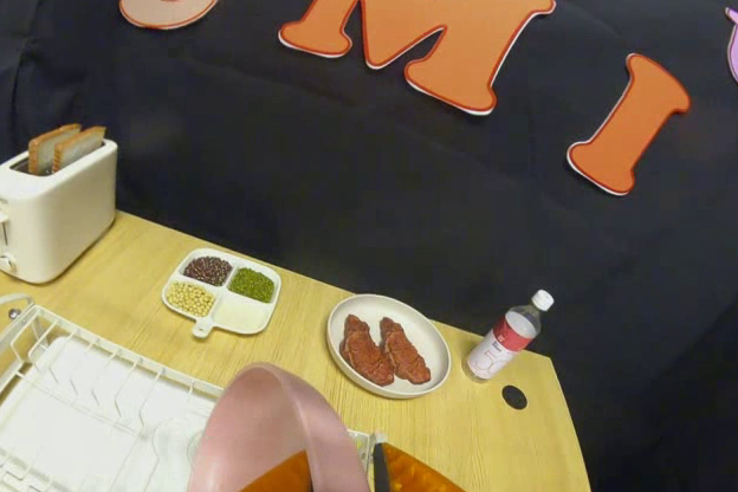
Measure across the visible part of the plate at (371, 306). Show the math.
Actual span ~ 19.5 cm
Opposite edges: (329, 318), (447, 377)
Span in pixels = sqrt((447 - 329)**2 + (377 - 318)**2) = 132 px
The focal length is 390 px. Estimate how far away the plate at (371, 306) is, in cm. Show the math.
Distance = focal length * actual span / span in pixels = 390 * 19.5 / 132 = 57.6 cm
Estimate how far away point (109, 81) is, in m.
0.519
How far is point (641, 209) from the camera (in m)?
0.539
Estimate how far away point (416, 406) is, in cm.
49.0
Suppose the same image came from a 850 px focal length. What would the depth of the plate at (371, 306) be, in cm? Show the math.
Distance = focal length * actual span / span in pixels = 850 * 19.5 / 132 = 125.6 cm
